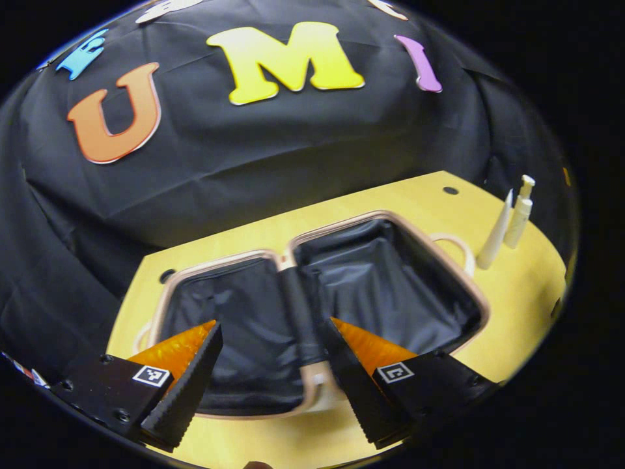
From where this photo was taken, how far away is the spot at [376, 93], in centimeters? Looks like 41.6 centimetres.
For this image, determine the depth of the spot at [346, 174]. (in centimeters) Its depth is about 55.2 centimetres.
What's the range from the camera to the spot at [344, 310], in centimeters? The spot at [344, 310] sits about 27.7 centimetres away.
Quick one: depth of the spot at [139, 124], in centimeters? Depth: 28.7 centimetres.
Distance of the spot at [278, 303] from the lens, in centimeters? Roughly 26.8 centimetres.
